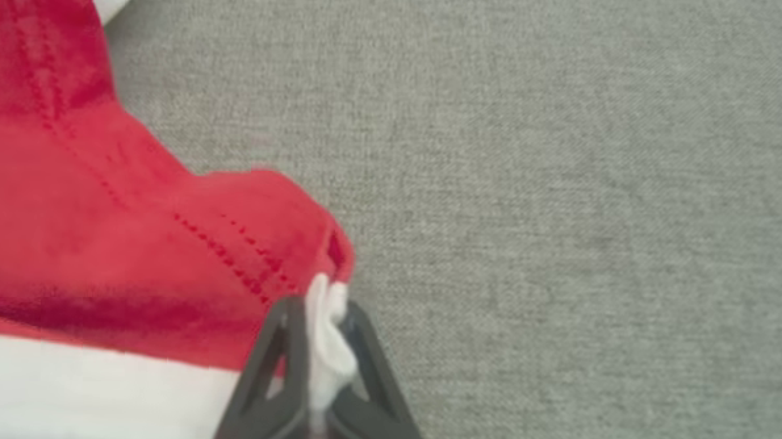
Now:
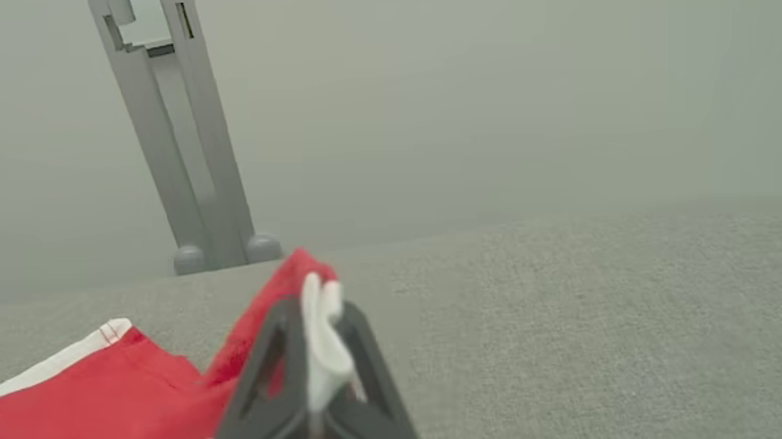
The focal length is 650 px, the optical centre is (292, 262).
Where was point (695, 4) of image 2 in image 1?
out of view
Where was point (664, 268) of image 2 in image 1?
out of view
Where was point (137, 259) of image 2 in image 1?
out of view
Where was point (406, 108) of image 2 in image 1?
out of view
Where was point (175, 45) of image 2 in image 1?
out of view
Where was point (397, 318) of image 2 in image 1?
out of view
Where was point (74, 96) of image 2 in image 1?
out of view
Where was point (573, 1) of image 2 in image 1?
out of view
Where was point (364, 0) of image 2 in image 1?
out of view
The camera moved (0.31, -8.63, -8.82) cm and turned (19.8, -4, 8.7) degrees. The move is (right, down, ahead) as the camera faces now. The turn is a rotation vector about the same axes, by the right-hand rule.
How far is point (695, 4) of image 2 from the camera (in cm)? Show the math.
In image 1: out of view, so can't triangulate
Depth ≈ 61.7 cm
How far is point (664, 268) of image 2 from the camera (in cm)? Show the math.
In image 1: out of view, so can't triangulate
Depth ≈ 35.1 cm
